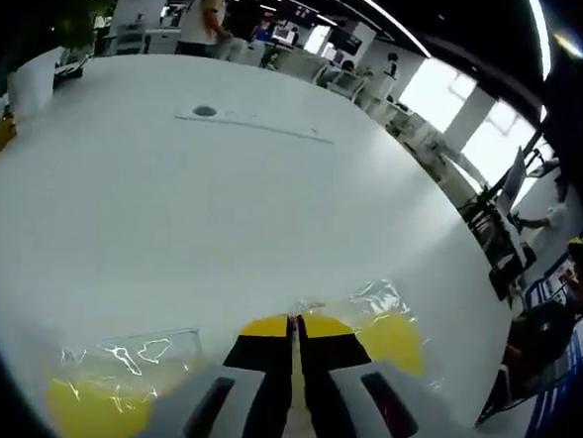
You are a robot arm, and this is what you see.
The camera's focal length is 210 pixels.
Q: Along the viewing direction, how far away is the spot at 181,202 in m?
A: 0.170 meters
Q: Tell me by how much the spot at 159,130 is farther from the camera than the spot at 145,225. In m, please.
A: 0.080 meters
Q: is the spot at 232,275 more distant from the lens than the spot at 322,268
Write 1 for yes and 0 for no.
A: 0
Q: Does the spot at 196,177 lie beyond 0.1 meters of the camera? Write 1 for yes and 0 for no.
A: 1
